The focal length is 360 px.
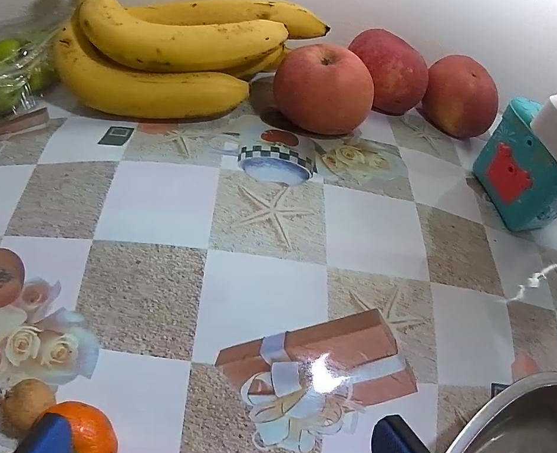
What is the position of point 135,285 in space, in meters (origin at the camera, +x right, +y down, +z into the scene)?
(-0.075, 0.030, 0.177)

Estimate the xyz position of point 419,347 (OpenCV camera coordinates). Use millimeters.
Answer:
(81, 63, 184)

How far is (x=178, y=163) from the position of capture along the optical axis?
0.230 metres

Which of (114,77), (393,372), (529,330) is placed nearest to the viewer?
(393,372)

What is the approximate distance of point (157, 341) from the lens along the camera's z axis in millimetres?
163

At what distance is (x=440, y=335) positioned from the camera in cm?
19.0

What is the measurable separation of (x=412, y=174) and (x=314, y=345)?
0.524 ft

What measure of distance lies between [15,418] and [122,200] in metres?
0.139

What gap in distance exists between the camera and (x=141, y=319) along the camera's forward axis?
6.61 inches

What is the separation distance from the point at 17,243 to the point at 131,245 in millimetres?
78

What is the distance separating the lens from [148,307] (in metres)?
0.172

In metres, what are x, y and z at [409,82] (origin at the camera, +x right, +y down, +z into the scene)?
(0.114, -0.127, 0.279)

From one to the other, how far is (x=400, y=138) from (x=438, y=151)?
38 mm

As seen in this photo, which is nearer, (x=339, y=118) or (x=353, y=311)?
(x=353, y=311)

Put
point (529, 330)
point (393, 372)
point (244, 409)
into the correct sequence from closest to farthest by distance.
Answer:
point (244, 409) < point (393, 372) < point (529, 330)

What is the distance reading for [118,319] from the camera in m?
0.166

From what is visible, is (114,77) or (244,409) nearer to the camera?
(244,409)

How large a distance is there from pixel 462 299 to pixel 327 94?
158mm

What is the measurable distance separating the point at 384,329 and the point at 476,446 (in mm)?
84

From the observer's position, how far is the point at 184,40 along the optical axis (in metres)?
0.226

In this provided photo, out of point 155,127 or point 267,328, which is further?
point 155,127

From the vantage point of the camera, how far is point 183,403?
0.148 m

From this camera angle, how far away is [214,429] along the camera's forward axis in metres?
0.144
